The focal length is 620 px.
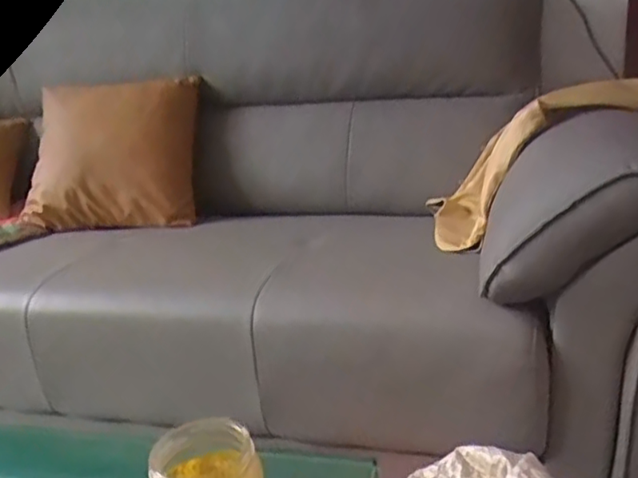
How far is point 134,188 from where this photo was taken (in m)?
1.331

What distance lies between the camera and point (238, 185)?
1464 millimetres

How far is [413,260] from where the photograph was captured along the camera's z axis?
121.6cm

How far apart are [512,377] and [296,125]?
74.5 cm

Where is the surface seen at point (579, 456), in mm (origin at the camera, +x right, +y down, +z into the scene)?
(360, 301, 859)

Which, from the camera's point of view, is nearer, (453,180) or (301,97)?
(453,180)

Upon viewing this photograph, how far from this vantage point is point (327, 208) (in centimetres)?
142.9

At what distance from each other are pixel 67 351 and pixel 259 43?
75.7 cm

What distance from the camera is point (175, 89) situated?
138.1cm

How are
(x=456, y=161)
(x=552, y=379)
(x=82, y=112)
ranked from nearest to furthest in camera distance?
1. (x=552, y=379)
2. (x=456, y=161)
3. (x=82, y=112)

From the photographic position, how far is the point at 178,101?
138.6 centimetres

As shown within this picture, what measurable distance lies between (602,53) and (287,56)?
2.159ft

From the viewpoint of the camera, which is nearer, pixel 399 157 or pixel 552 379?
pixel 552 379

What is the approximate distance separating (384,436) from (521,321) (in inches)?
10.91

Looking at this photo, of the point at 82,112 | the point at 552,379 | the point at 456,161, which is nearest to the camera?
the point at 552,379

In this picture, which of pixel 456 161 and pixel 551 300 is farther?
pixel 456 161

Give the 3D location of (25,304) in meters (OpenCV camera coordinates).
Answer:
(-0.494, 0.109, 1.044)

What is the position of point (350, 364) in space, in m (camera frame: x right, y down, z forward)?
(0.045, 0.181, 0.895)

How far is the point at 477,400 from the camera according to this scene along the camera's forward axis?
2.889ft

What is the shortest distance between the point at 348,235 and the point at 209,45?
557 mm

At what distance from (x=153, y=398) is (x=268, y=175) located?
1.984 feet

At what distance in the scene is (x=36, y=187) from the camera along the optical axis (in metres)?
1.391

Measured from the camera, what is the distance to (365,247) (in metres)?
1.256
